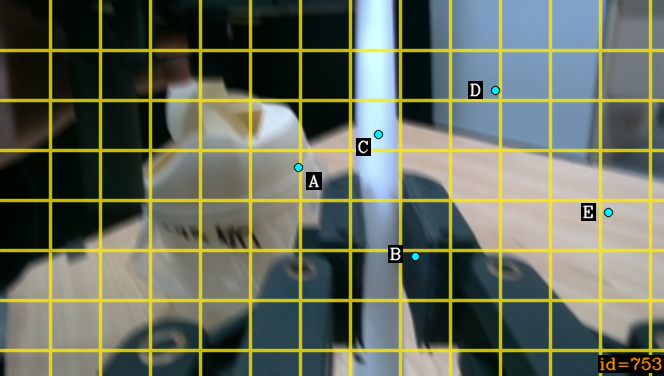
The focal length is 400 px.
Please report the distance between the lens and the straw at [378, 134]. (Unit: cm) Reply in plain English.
I'd estimate 9.5 centimeters.
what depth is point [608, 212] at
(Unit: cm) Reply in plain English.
Roughly 38.0 centimeters from the viewpoint.
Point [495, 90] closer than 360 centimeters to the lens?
Yes
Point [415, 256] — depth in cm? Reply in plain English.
Roughly 8.3 centimeters from the viewpoint.
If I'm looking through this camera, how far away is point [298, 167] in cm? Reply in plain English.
Somewhere near 28.8 centimeters.
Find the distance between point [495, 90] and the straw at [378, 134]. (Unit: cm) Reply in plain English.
174.2 centimeters or so.
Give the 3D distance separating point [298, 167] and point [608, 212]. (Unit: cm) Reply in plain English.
I'd say 31.4 centimeters.
